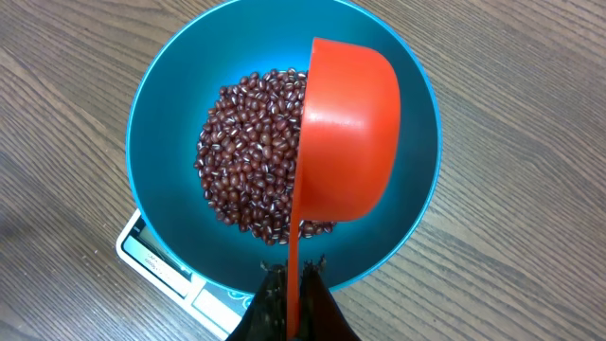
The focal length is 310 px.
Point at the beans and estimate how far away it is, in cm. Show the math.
Location: (252, 162)
Edges: (238, 228), (256, 72)
Size in pixels = √((256 − 238)² + (228 − 72)²) = 157 px
Actual size ≈ 11.0 cm
Depth = focal length × actual size / size in pixels = 310 × 11.0 / 157 = 21.7 cm
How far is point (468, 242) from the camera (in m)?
0.25
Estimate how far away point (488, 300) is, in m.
0.24
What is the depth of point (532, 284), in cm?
24.2
